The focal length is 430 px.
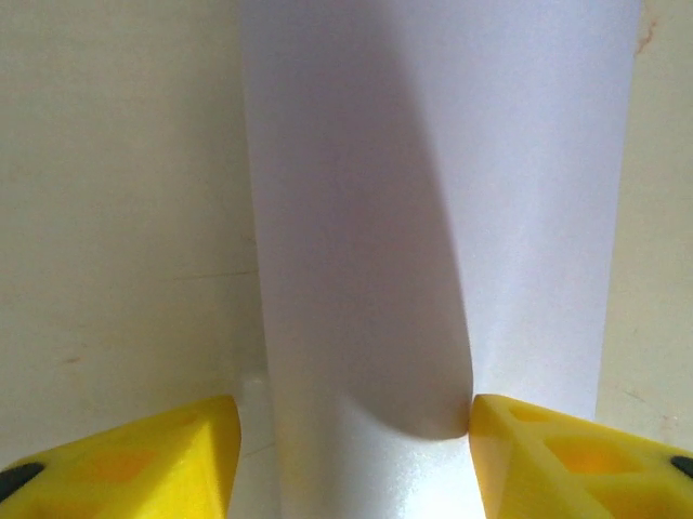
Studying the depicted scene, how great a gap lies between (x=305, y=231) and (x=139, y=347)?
0.147 ft

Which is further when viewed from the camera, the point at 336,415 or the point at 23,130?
the point at 336,415

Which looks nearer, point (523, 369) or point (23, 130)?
point (23, 130)

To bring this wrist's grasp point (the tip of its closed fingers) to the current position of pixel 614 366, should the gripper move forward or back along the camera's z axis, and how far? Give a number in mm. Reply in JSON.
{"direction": "forward", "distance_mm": 28}

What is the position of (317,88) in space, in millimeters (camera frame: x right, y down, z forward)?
(-6, -34, 84)

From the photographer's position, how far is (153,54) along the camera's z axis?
77 mm

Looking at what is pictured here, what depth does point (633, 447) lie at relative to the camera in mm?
66

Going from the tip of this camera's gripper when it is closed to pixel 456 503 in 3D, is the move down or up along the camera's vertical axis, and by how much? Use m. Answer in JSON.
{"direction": "down", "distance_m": 0.030}

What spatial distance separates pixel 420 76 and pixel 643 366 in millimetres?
107

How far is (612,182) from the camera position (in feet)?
0.34

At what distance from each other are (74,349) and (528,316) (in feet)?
0.35

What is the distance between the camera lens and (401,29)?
0.08 m

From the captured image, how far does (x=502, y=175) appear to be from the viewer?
9.5cm

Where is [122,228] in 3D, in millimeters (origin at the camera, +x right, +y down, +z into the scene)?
(-45, -6, 84)

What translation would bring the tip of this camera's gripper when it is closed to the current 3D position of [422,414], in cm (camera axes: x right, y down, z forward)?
(1.6, 0.2, 0.7)

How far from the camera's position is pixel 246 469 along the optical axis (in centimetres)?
10.7

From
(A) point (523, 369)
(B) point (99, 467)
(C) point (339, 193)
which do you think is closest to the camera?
(B) point (99, 467)

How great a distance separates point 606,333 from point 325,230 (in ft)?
0.28

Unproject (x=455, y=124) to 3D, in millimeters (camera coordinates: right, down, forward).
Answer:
(23, -29, 90)

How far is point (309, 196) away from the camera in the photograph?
87mm

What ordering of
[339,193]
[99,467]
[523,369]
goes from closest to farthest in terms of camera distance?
[99,467] → [339,193] → [523,369]

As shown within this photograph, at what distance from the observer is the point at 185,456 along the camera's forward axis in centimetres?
6.6

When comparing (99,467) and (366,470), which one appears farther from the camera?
(366,470)

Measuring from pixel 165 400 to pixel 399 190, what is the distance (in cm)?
7.1

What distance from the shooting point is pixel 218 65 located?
0.260 feet

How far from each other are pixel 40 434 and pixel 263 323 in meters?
0.06

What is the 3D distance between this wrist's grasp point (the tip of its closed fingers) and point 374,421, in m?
0.007
